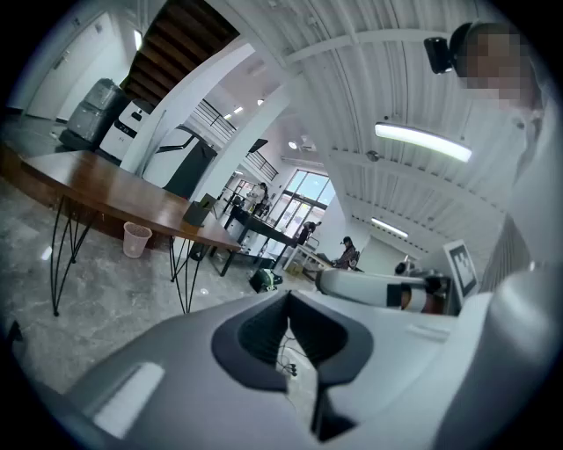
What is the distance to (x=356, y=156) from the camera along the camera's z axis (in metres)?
2.130

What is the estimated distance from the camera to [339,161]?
261.6cm

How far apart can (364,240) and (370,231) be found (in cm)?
43.7

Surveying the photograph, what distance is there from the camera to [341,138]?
206.4cm

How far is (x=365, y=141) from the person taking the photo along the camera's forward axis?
1.786 metres

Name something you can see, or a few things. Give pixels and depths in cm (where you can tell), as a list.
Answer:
- pen holder [198, 214]: 56.7 cm
- table [89, 180]

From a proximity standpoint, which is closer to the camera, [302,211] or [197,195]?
[197,195]

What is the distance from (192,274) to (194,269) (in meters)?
0.117

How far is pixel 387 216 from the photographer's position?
3338 millimetres

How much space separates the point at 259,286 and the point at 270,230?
2.501 ft

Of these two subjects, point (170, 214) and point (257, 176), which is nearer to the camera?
point (170, 214)

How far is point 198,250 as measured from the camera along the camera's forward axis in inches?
58.76

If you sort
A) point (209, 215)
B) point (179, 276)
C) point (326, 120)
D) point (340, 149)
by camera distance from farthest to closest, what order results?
point (340, 149) → point (326, 120) → point (179, 276) → point (209, 215)

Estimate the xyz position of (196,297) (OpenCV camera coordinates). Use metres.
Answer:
(-0.776, 0.651, 0.980)

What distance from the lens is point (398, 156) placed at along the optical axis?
61.85 inches

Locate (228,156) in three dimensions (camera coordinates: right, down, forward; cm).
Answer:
(-58.1, -72.4, 125.5)

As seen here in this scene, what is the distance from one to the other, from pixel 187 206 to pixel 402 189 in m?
3.377

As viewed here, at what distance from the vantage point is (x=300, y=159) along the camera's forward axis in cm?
698.4
